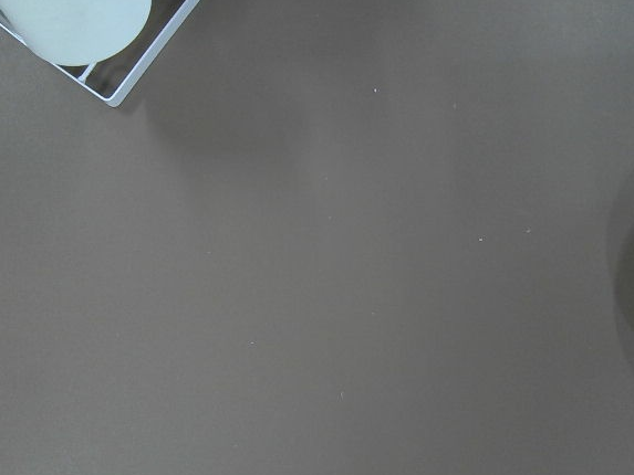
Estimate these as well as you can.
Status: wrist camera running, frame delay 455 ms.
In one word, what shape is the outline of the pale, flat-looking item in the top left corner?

Round

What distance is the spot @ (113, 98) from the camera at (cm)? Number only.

35.9

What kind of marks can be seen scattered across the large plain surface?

Tiny light specks are scattered across it.

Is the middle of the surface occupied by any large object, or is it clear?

The middle of the surface is clear.

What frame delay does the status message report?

The reported frame delay is 455 ms.

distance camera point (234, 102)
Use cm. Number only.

37.2

